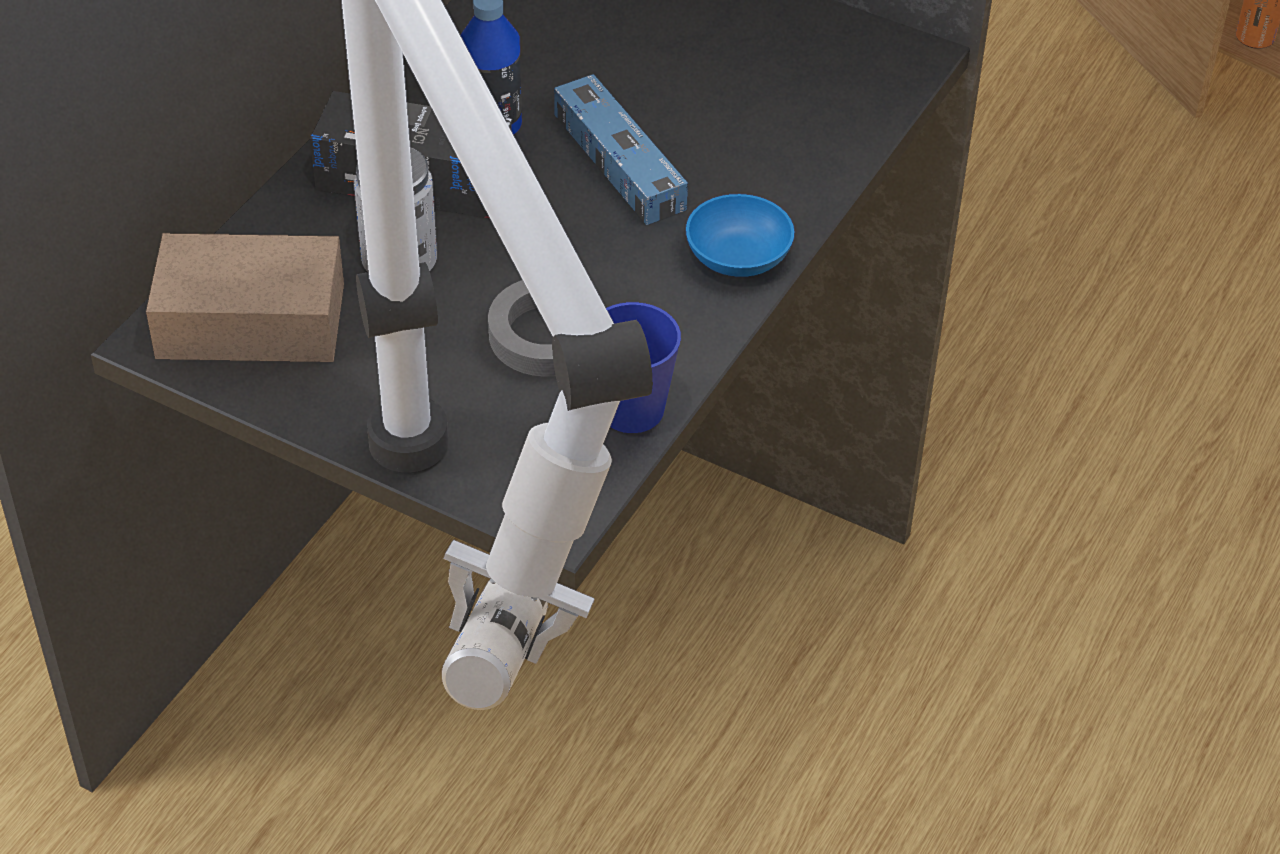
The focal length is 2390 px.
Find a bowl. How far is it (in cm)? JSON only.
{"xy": [739, 234], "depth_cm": 243.4}
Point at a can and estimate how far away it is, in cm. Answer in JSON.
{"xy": [491, 647], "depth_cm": 179.4}
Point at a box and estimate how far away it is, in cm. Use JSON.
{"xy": [620, 149], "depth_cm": 246.8}
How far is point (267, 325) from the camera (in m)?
2.271
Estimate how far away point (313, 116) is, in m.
2.838
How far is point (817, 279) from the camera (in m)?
3.021
